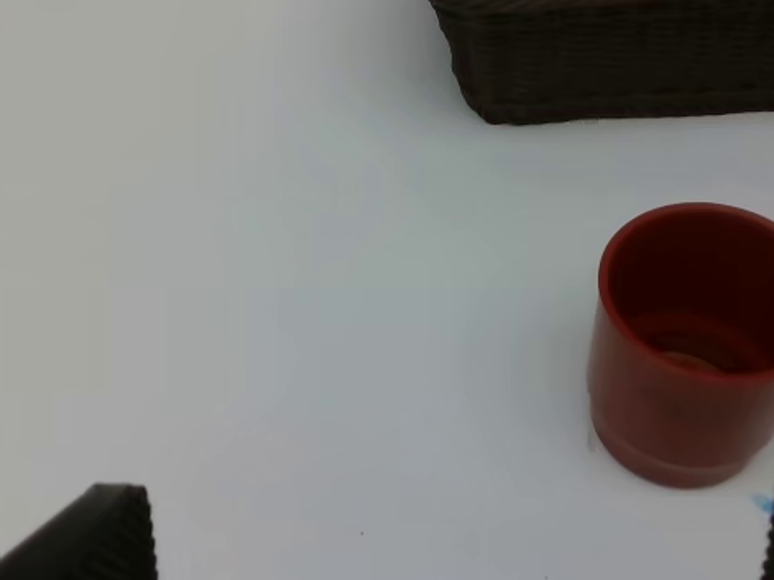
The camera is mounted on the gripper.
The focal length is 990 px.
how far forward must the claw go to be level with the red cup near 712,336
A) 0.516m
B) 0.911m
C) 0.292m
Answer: C
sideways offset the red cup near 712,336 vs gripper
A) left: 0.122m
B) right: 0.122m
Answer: B
